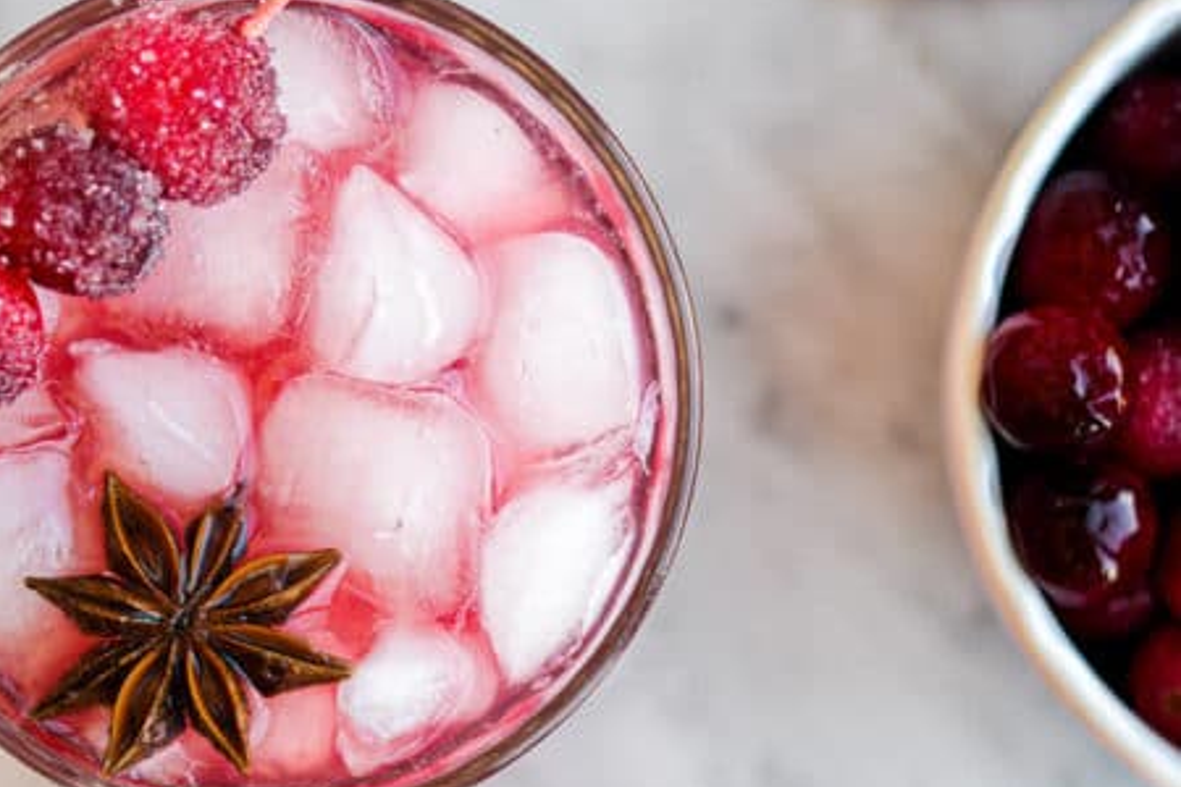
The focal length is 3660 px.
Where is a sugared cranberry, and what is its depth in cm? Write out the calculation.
Location: (187, 100)
Endpoints: (114, 27), (258, 171)
Size in pixels = √((258 - 114)² + (171 - 27)²) = 204 px
Real size ≈ 1.9 cm
Distance from the camera = focal length · real size / size in pixels = 3660 · 1.9 / 204 = 34.1 cm
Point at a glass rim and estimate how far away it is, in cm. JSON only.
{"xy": [649, 274], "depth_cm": 37.1}
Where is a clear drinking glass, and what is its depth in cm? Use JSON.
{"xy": [463, 174], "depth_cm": 36.3}
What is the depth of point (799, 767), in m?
0.41
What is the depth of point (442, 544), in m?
0.36
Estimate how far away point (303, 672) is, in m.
0.35
